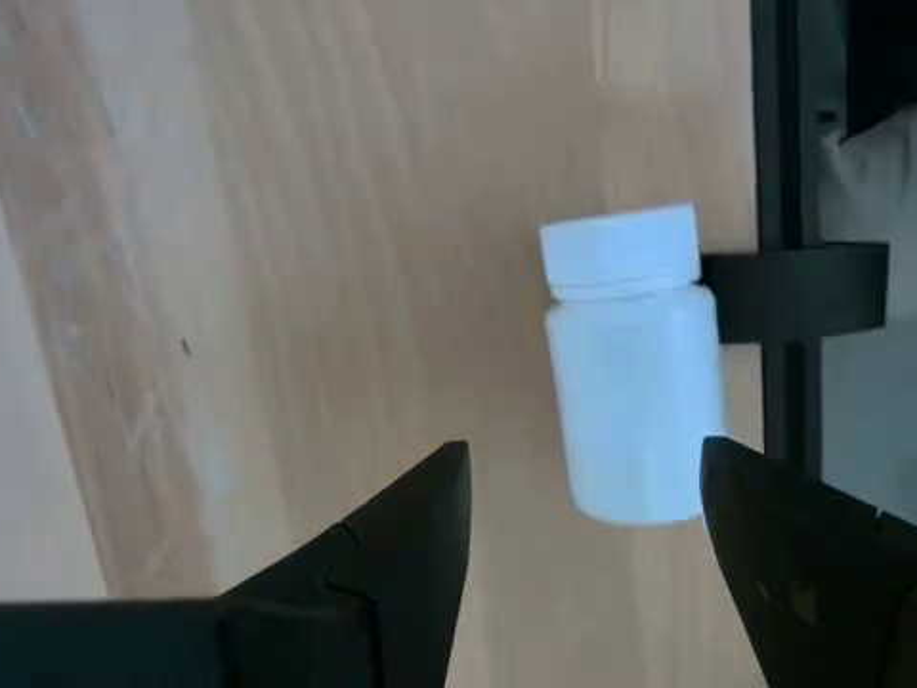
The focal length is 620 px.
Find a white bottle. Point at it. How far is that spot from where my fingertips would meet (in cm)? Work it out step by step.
Where the fingertips would meet: pixel (582, 458), depth ≈ 11.0 cm
White bottle: pixel (631, 331), depth ≈ 13.2 cm
Ahead = object depth − fingertip depth = 13.2 − 11.0 = 2.2 cm
Right of the fingertips ≈ 1.3 cm
Down from the fingertips ≈ -2.3 cm
Distance = √(ahead² + right² + down²) = √(2.2² + 1.3² + (-2.3)²) = 3.4 cm
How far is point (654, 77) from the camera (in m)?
0.16
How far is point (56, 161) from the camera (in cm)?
13.6
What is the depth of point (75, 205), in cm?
13.9
